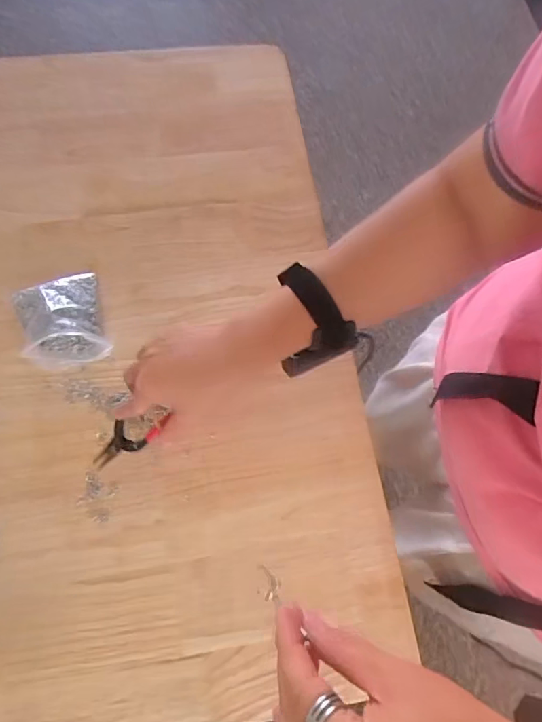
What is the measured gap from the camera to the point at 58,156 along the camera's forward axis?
0.623 meters

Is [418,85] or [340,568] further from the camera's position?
[418,85]

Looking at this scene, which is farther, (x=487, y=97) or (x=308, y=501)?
(x=487, y=97)

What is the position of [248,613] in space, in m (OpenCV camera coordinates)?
(-0.021, 0.234, 0.466)

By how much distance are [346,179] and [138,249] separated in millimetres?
1022

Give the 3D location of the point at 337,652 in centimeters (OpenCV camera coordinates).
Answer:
(3.5, 15.2, 26.3)

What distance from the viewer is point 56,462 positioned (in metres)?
0.498

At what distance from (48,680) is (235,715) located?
0.169 m

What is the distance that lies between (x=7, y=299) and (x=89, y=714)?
1.372 feet

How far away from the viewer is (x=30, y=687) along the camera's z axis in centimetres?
44.3

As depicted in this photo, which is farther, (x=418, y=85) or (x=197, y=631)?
(x=418, y=85)

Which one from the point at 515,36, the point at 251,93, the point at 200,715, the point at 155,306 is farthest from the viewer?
the point at 515,36

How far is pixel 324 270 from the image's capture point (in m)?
0.391

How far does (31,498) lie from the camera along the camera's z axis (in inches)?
19.04

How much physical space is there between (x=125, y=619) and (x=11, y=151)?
0.564 metres

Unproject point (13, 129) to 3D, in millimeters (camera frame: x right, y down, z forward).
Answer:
(-332, -299, 630)

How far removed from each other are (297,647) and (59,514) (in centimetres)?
31.4

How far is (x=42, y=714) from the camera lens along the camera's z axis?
1.428 feet

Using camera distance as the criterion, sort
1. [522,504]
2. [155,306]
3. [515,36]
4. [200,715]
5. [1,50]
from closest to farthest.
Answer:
[522,504] → [200,715] → [155,306] → [515,36] → [1,50]

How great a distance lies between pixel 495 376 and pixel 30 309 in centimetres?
46.2

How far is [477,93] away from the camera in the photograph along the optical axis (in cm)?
153.1

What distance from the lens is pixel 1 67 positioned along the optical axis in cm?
66.4

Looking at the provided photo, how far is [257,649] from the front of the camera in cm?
45.7
